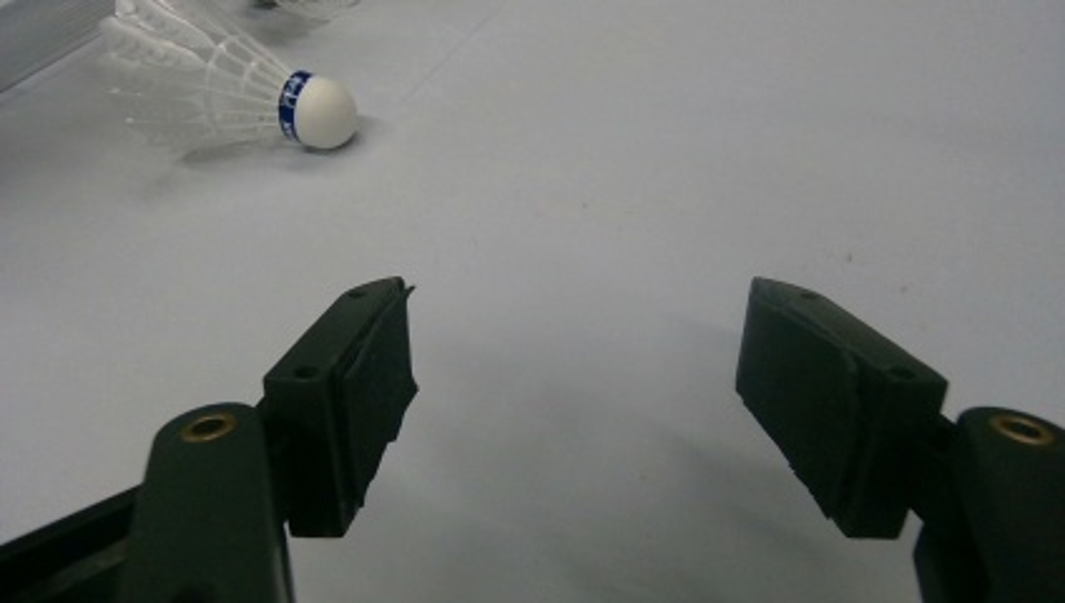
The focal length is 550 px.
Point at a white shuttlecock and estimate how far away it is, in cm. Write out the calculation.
Location: (209, 94)
Endpoints: (114, 75), (317, 75)
Apparent span = 317 − 114 = 203 px
True span ≈ 6.8 cm
Distance = focal length × true span / apparent span = 550 × 6.8 / 203 = 18.4 cm
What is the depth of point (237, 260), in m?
0.180
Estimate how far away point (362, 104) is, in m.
0.231
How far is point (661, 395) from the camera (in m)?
0.125
